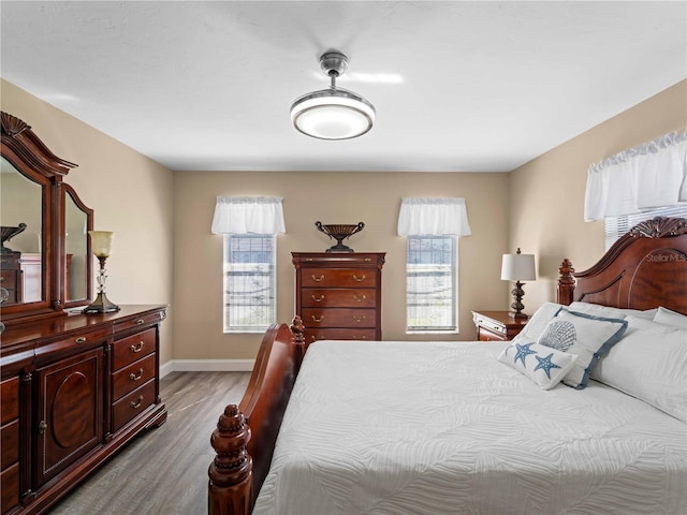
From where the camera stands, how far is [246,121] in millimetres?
2814

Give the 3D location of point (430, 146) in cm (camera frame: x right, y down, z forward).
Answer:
(85, -108, 343)

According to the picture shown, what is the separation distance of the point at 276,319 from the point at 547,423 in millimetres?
3469

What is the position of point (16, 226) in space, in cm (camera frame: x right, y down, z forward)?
(-197, -18, 214)

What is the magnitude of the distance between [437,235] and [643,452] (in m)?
3.30

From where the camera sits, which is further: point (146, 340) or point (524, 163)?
point (524, 163)

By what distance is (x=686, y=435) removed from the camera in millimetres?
1261

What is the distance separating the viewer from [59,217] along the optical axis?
95.0 inches

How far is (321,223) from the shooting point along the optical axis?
170 inches

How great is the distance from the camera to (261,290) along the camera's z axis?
4426 mm

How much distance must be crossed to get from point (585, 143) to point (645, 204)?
96 centimetres

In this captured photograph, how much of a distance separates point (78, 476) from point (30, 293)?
1130 mm

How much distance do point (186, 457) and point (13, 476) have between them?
972 millimetres

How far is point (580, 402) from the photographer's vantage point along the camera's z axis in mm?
1556

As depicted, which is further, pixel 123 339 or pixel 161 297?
pixel 161 297

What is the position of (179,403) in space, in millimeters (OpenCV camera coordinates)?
(-1552, 1389, 3359)

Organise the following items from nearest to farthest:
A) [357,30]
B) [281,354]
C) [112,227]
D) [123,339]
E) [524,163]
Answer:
[357,30] < [281,354] < [123,339] < [112,227] < [524,163]

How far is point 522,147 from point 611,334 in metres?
2.19

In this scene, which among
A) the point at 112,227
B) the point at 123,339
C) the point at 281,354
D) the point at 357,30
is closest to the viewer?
the point at 357,30

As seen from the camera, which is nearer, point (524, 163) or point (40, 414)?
point (40, 414)

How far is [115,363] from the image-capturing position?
7.79 feet

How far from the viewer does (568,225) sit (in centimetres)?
323

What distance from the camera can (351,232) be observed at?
161 inches
